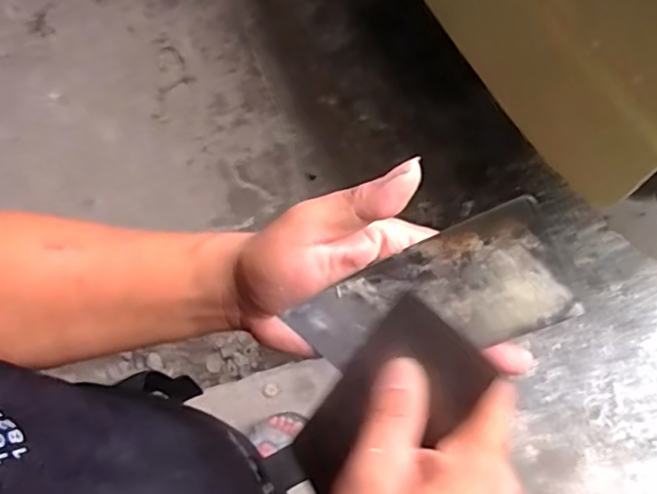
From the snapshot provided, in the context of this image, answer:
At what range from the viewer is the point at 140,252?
0.332 m

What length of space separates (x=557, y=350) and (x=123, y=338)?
4.008ft

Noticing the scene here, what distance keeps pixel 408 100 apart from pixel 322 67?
0.813 feet

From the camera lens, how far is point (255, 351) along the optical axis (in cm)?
158.3

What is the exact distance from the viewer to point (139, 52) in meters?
1.643

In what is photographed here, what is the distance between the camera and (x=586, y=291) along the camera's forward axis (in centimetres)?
145.5

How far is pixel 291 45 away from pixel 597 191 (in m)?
0.988

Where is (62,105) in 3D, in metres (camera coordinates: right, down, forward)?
(-0.699, -0.372, 1.601)

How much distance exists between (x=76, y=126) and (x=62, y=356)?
1392 millimetres

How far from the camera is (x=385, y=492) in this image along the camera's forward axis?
0.257m

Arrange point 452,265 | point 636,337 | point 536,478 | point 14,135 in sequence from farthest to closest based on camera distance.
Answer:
1. point 14,135
2. point 636,337
3. point 536,478
4. point 452,265

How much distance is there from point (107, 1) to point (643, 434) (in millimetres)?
1756

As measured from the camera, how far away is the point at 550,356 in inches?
53.37

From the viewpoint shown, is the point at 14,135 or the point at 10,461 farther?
the point at 14,135

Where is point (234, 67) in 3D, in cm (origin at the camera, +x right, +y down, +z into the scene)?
(-24.9, -47.3, 160.6)

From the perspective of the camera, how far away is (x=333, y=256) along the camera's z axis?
28.9 centimetres

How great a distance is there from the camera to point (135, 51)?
5.388 ft

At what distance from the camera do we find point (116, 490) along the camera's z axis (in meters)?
0.287

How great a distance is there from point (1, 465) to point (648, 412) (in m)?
1.407

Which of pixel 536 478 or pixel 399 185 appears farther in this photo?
pixel 536 478

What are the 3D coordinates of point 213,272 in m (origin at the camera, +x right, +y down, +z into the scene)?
(-0.060, 0.013, 0.315)

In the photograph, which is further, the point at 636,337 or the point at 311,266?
the point at 636,337

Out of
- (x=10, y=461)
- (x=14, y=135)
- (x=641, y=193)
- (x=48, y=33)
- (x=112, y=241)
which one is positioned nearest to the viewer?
(x=10, y=461)
